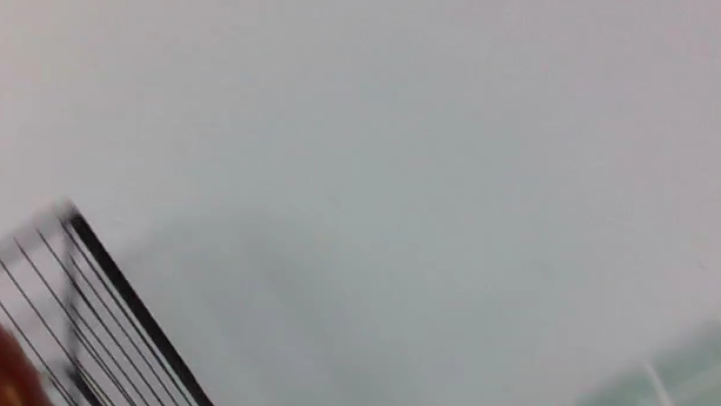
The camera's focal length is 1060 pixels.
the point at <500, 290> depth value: 576mm
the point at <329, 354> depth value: 587mm
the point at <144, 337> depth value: 576mm
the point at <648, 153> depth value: 554mm
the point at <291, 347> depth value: 586mm
